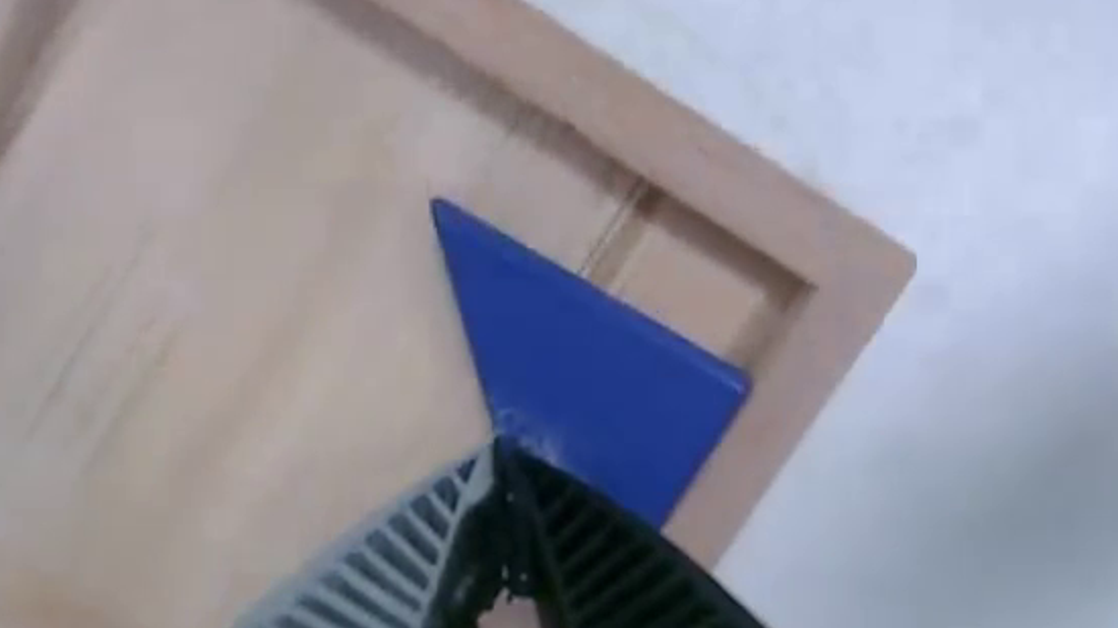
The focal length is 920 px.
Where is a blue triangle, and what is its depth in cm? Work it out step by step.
Pixel: (588, 383)
Edges: (509, 436), (596, 287)
Size in pixels = √((596 - 509)² + (436 - 287)²) = 173 px
Physical size ≈ 2.4 cm
Distance = focal length · physical size / size in pixels = 920 · 2.4 / 173 = 12.8 cm
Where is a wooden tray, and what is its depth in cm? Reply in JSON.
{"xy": [200, 80], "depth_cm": 11.8}
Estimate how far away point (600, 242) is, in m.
0.123
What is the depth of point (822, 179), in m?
0.122
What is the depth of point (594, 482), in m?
0.128
